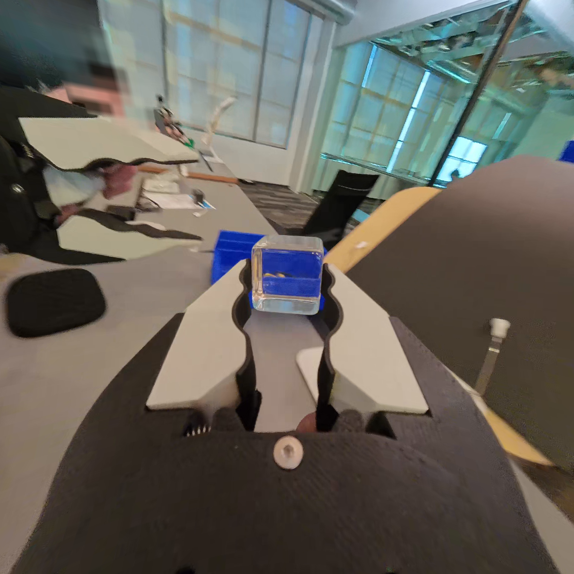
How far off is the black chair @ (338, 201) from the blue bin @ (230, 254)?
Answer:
85 cm
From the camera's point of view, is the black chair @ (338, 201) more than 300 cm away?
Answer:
Nope
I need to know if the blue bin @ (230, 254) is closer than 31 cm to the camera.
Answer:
Nope
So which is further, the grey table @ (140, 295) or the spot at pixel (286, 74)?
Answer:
The spot at pixel (286, 74)
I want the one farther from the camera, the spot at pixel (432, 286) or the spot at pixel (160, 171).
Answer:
The spot at pixel (160, 171)
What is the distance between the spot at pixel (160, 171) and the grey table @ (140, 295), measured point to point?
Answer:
141 cm
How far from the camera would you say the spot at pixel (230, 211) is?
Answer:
126 cm
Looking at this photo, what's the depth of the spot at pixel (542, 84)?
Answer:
371 cm
